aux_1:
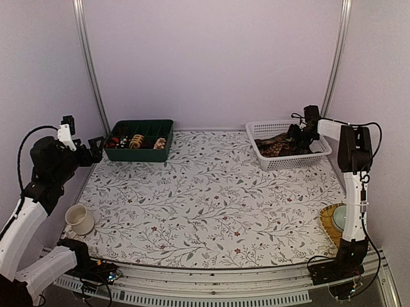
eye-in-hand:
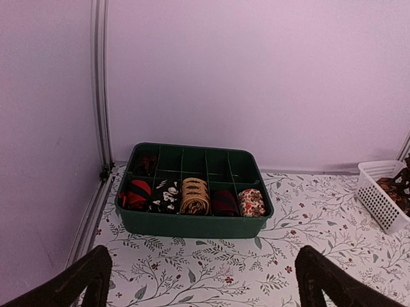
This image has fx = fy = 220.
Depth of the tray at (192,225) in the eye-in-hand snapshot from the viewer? 38.9 cm
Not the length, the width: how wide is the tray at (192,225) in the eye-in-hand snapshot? 30.6 cm
